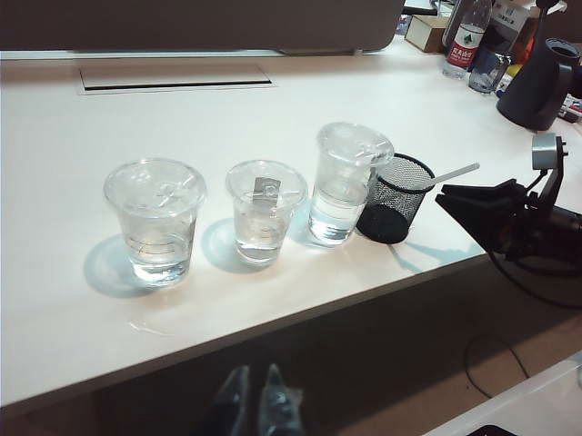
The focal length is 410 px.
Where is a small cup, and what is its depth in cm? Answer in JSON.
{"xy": [265, 213], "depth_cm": 45.7}
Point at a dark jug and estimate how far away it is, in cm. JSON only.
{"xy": [538, 82], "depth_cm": 92.1}
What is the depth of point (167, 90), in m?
0.811
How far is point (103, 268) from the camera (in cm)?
47.9
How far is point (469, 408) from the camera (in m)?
1.224
